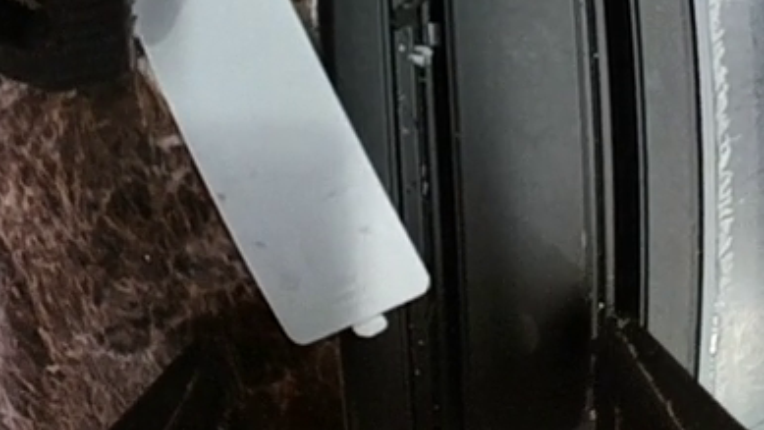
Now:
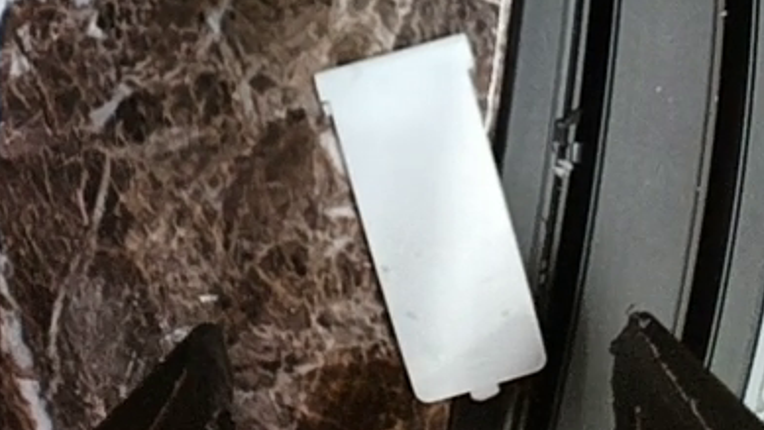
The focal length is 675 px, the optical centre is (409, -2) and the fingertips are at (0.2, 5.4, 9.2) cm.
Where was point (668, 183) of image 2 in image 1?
[543, 50]
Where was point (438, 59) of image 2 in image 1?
out of view
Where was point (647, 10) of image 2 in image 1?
out of view
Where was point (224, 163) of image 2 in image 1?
[54, 111]
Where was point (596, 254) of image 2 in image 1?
[466, 148]
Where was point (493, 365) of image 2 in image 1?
[367, 292]
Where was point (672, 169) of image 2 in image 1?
[545, 34]
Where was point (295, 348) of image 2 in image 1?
[160, 300]
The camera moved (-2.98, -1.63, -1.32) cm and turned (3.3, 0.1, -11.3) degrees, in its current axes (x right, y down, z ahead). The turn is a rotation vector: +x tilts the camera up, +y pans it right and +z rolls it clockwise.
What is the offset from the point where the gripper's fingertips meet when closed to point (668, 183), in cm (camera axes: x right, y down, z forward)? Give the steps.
Match in image 1: (543, 50)
Lens distortion: too large to triangulate
Depth: about 11.4 cm
Right of the camera: about 4.7 cm
Down from the camera: about 3.4 cm
From the fingertips = (right, down, depth) - fingertips = (4.7, 3.4, 11.4) - (0.2, 5.4, 9.2) = (4.5, -2.0, 2.2) cm
Between the fingers? no
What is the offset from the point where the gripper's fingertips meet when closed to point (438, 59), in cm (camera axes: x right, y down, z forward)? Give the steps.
Match in image 1: out of view, so can't triangulate
Depth: about 11.4 cm
Right of the camera = (x - centre x) * depth / focal length = (438 - 409) * 11.4 / 675 = 0.5 cm
Down from the camera = (y - centre y) * depth / focal length = (59 - (-2)) * 11.4 / 675 = 1.0 cm
From the fingertips = (right, down, depth) - fingertips = (0.5, 1.0, 11.4) - (0.2, 5.4, 9.2) = (0.3, -4.4, 2.2) cm
Between the fingers? no
